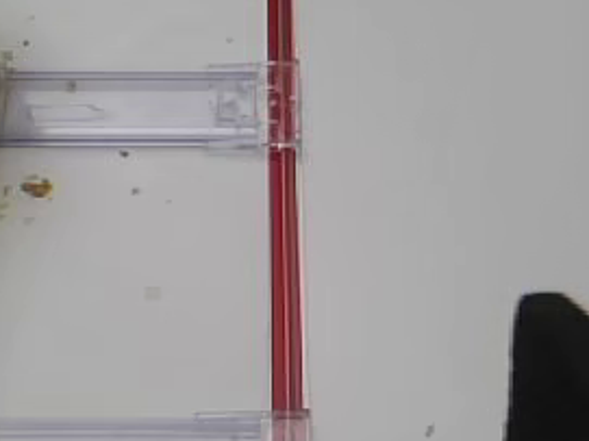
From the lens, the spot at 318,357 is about 0.360m away.
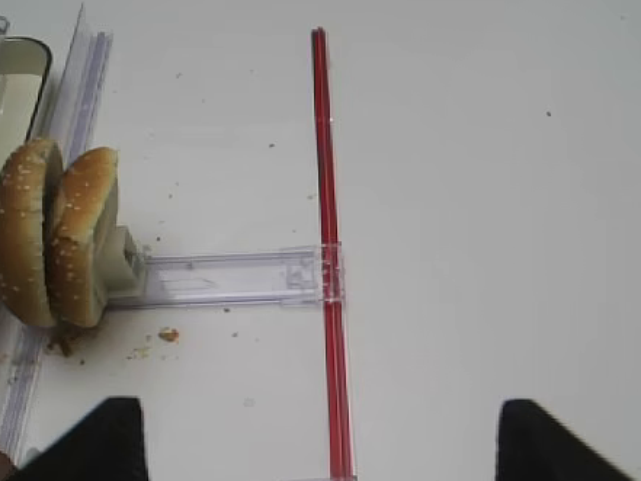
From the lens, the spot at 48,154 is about 0.342m away.
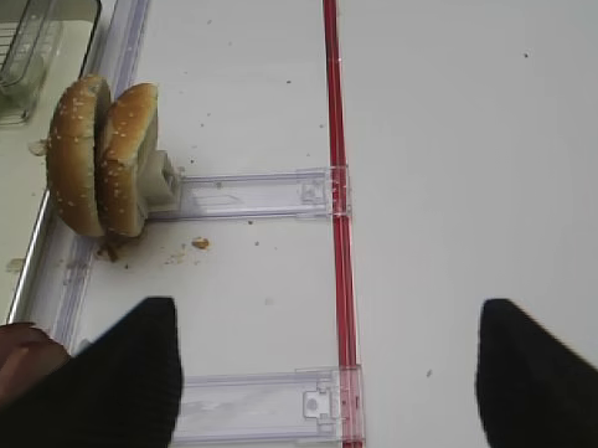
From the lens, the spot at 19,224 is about 0.409m away.
